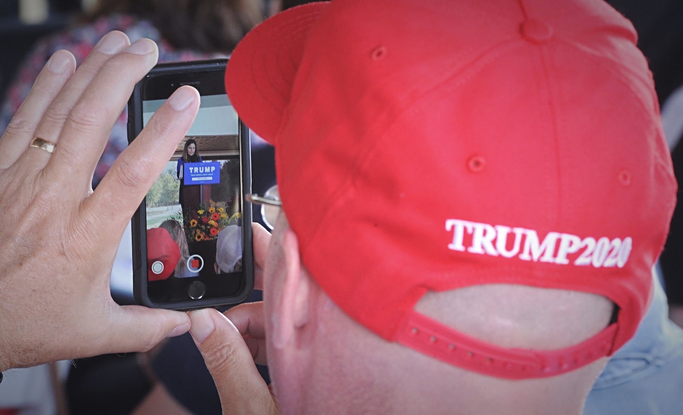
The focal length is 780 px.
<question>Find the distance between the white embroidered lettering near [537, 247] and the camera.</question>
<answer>34.4 centimetres</answer>
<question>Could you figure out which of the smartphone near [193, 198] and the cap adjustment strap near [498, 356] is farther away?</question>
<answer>the smartphone</answer>
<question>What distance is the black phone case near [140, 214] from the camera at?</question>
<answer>46.4 centimetres</answer>
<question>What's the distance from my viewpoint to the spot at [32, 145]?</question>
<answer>43.8 centimetres</answer>
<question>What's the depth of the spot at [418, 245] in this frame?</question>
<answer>34.9 centimetres</answer>
